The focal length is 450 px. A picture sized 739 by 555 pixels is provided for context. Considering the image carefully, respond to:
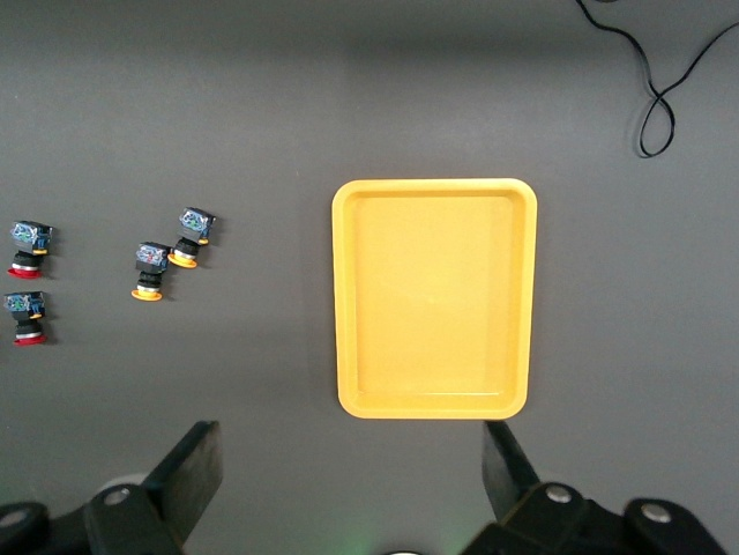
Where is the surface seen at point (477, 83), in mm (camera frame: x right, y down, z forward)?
(135, -251, 572)

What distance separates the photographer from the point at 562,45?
0.56 metres

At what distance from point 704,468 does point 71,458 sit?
98.0cm

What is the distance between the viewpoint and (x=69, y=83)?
600mm

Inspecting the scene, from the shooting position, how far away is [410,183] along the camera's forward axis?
57.2cm

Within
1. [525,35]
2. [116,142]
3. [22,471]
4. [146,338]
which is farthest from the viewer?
[22,471]

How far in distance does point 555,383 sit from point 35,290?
78.1 cm

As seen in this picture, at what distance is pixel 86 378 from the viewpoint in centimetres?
68.4

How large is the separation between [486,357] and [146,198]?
53.4cm

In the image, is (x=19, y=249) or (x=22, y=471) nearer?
(x=19, y=249)

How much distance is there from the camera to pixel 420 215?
0.61 m

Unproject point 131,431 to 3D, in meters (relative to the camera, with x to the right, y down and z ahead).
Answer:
(-0.380, 0.240, 0.697)

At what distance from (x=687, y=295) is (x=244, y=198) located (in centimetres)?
62.6

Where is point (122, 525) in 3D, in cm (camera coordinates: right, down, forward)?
(-5.2, 5.2, 9.3)

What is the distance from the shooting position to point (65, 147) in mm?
618

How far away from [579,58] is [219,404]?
69.1 cm

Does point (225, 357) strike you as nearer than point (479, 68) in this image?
No

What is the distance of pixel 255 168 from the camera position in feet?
2.00

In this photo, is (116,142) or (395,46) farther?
(116,142)

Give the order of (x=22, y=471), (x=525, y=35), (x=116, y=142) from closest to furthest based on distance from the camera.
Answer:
1. (x=525, y=35)
2. (x=116, y=142)
3. (x=22, y=471)

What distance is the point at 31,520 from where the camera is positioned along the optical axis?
9.6 cm

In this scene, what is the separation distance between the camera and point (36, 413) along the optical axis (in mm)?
700

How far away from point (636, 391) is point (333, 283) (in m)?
0.46
